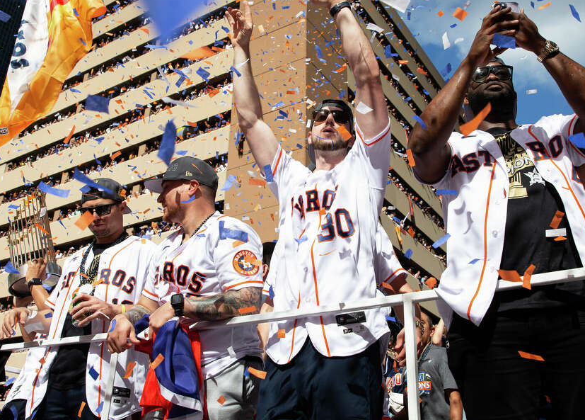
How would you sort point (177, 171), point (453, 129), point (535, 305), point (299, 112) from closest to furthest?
1. point (535, 305)
2. point (453, 129)
3. point (177, 171)
4. point (299, 112)

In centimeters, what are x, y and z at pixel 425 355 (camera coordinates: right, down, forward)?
(114, 124, 495)

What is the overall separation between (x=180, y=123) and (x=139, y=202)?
4911mm

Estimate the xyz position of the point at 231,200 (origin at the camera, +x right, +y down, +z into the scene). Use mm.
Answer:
(-2638, -449, 24791)

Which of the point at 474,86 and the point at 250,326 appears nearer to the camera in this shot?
the point at 474,86

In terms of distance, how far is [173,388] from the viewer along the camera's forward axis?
105 inches

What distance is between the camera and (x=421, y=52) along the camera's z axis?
4610cm

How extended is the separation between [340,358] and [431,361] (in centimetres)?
293

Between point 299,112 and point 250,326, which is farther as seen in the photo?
point 299,112

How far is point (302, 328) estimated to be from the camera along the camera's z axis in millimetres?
2275

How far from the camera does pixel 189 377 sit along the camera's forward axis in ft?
8.85

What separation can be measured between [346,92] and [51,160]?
2207 cm

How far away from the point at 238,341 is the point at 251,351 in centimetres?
8

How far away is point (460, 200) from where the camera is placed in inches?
80.9

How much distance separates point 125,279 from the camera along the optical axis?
3752mm

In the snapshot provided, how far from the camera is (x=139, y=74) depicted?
35.6 metres

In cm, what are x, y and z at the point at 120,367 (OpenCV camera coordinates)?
(-99, 90, 337)

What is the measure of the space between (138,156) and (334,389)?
32.5 m

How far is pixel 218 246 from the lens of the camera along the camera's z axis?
3116 millimetres

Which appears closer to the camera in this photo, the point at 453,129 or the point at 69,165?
the point at 453,129

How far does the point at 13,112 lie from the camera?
7.07 metres

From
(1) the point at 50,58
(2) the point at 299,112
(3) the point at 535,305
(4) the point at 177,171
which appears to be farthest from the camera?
(2) the point at 299,112

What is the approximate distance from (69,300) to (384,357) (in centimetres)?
233
